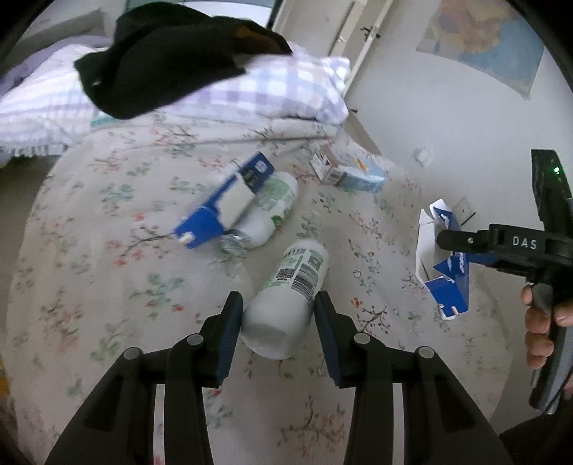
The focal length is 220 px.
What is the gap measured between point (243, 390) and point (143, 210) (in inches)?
7.06

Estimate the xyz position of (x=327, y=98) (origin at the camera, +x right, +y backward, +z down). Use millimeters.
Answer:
(67, -259, -203)

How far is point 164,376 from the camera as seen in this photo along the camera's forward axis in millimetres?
60

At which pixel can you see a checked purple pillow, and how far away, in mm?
[272, 93], 240 mm

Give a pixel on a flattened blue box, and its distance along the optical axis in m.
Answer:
[226, 204], 0.146 m

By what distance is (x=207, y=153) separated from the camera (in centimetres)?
25.5

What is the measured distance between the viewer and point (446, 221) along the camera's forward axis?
0.160m

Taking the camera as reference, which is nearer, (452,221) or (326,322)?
(326,322)

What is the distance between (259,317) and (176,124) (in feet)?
0.840

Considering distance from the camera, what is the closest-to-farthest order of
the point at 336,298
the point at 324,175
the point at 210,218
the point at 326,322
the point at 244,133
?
1. the point at 326,322
2. the point at 210,218
3. the point at 336,298
4. the point at 244,133
5. the point at 324,175

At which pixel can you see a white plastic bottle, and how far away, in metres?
[290,290], 0.112 metres

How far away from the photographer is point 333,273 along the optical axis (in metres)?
0.208

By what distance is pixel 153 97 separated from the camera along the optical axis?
21.6cm

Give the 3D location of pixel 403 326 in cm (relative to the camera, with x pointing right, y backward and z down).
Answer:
(13.1, -19.6, 9.1)

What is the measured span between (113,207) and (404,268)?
1.120ft

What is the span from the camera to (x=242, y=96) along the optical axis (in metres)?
0.237

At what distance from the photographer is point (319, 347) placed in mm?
159

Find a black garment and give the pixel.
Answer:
[168,61]

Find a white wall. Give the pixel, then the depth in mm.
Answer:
(448, 118), 771 mm

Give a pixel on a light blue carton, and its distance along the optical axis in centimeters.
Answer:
(355, 172), 29.1 centimeters

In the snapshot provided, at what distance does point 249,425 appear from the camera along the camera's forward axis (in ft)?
0.355

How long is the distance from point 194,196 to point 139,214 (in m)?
0.060
